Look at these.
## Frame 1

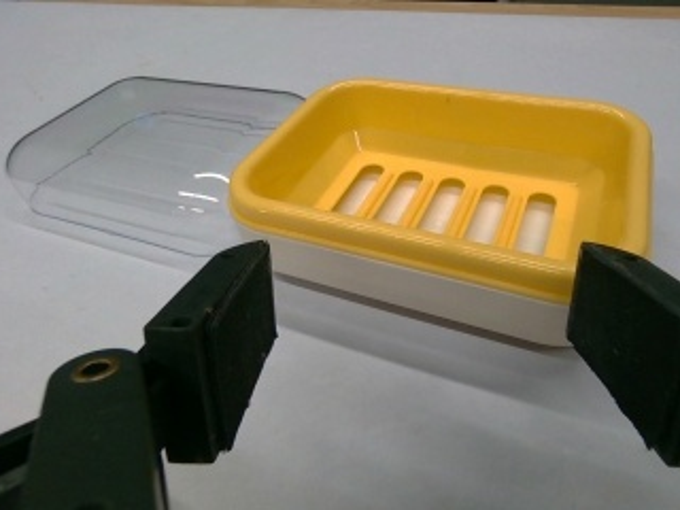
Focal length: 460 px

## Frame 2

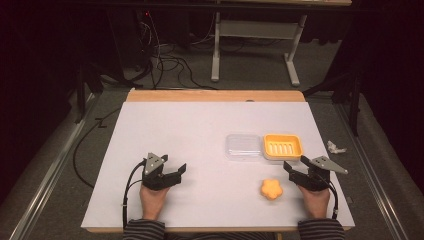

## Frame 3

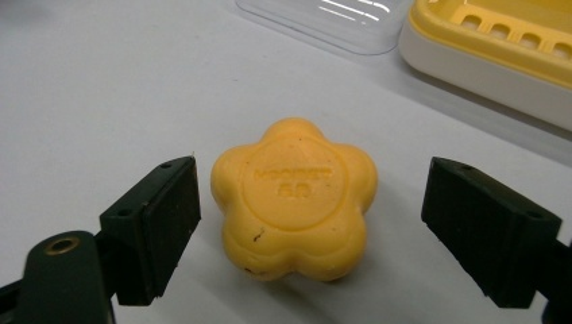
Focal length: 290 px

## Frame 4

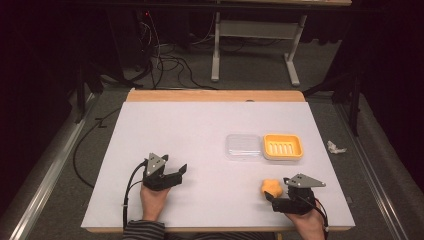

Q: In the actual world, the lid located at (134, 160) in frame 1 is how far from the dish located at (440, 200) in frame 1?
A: 0.163 m.
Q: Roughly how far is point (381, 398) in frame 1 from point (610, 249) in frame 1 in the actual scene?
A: 0.075 m.
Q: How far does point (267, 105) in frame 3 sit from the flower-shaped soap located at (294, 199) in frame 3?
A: 0.082 m.
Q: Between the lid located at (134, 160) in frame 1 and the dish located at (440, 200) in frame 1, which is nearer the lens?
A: The dish.
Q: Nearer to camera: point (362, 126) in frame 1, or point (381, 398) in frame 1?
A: Point (381, 398) in frame 1.
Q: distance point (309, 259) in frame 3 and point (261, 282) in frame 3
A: 0.034 m.
